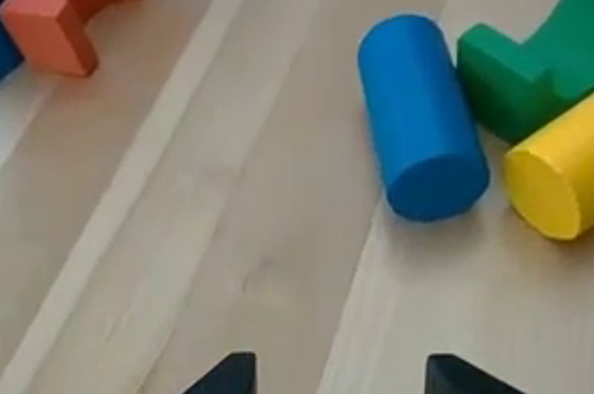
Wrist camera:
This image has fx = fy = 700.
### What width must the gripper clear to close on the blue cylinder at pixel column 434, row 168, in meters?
0.028 m

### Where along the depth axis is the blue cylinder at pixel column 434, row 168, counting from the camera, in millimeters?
190 mm

